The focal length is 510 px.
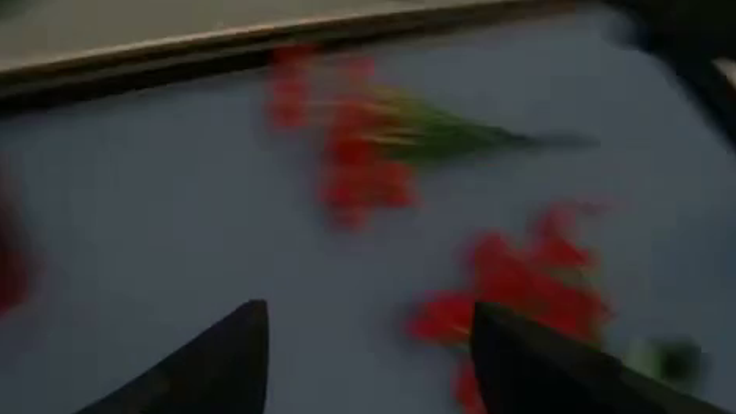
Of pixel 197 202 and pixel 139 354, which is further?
pixel 197 202

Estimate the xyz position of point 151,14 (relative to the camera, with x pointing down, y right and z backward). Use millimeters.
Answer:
(-140, -158, -367)

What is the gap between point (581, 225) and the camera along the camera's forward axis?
0.46m

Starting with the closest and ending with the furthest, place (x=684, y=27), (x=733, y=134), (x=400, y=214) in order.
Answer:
(x=684, y=27) < (x=400, y=214) < (x=733, y=134)

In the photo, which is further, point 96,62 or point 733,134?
point 733,134

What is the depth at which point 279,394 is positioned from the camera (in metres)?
0.28

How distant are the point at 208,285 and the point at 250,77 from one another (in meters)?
0.17

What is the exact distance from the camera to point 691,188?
56.5 cm

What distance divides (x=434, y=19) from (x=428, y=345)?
0.32 metres

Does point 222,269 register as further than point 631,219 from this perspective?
No

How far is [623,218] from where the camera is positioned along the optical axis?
0.49m

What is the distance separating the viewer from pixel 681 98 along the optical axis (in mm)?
650

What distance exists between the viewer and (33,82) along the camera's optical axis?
30.2 cm

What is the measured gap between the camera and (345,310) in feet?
1.07

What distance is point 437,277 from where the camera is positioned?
1.220 feet

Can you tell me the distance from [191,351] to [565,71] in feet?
1.89

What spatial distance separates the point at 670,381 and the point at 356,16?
1.298ft

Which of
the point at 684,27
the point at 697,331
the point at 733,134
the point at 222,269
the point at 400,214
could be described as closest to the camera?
the point at 684,27

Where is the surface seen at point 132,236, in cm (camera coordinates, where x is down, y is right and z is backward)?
(1.8, -13.9, -29.1)

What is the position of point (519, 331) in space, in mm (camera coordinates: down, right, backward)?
(22, 26, -89)

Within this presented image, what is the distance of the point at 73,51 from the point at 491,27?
0.41m

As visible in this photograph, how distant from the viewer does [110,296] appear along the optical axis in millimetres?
270

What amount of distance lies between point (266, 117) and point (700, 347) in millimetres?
414
